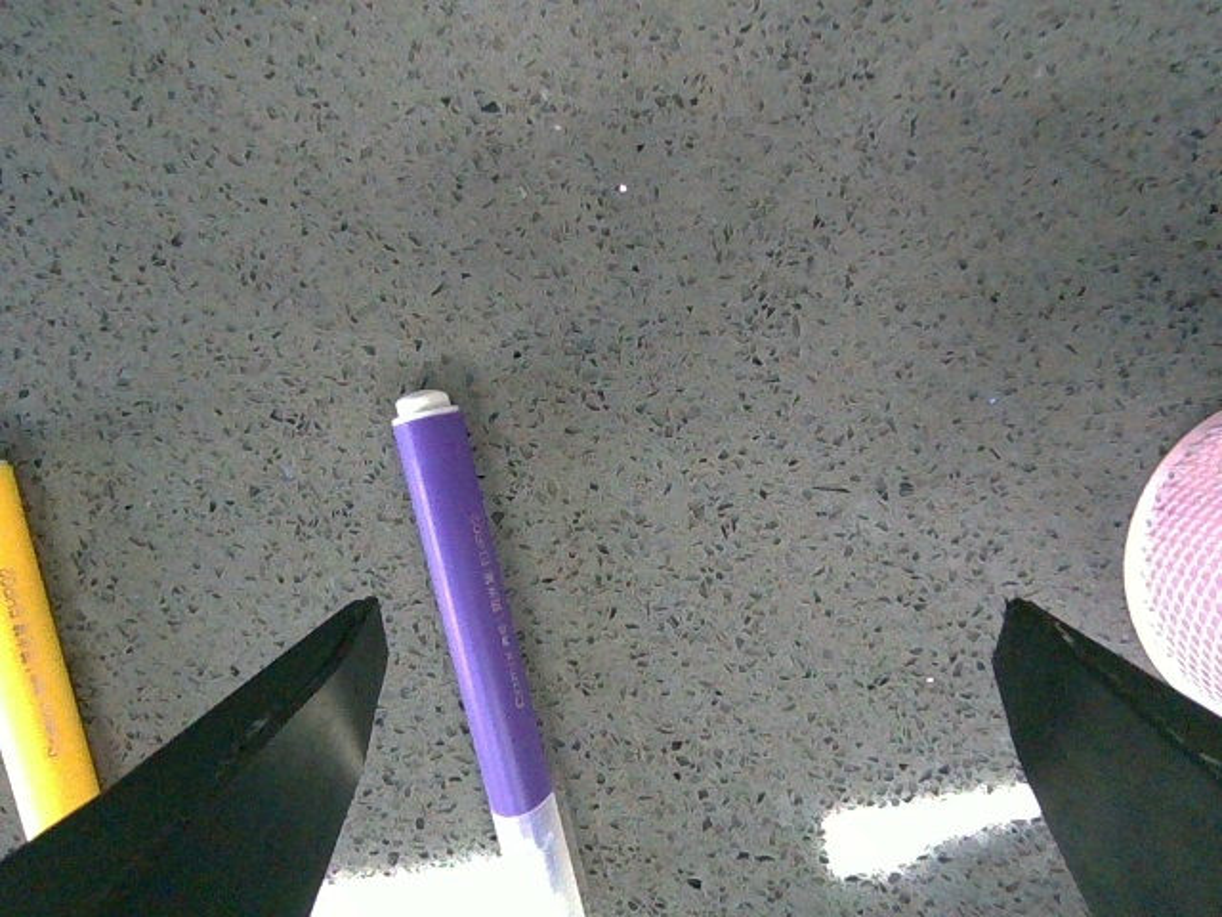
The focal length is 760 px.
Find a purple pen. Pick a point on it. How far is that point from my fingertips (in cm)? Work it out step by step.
Where the fingertips would meet: pixel (677, 630), depth ~ 10.2 cm
Purple pen: pixel (430, 430), depth ~ 16.6 cm
Ahead = object depth - fingertip depth = 16.6 - 10.2 = 6.4 cm
Right of the fingertips ~ -4.8 cm
Down from the fingertips ~ -3.0 cm
Distance = sqrt(ahead**2 + right**2 + down**2) = sqrt(6.4**2 + (-4.8)**2 + (-3.0)**2) = 8.5 cm
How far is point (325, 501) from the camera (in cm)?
17.9
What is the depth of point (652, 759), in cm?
18.0
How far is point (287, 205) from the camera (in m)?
0.176
